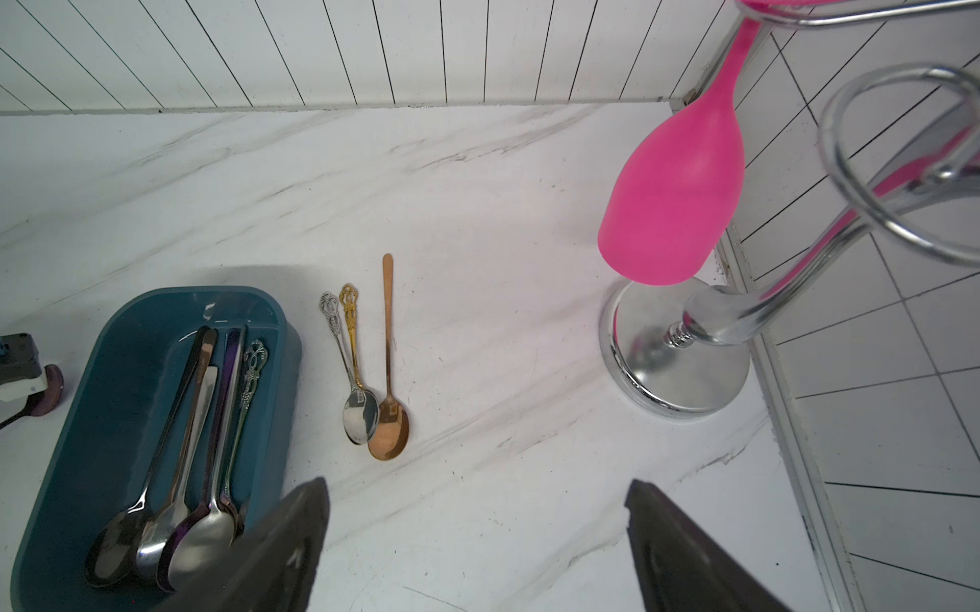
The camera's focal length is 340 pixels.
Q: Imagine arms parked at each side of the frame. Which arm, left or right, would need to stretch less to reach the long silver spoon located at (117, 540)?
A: left
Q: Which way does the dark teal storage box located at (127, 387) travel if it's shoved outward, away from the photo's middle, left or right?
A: left
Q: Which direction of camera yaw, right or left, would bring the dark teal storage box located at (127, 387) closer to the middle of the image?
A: left
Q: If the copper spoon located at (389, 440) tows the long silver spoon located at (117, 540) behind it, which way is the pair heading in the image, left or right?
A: right
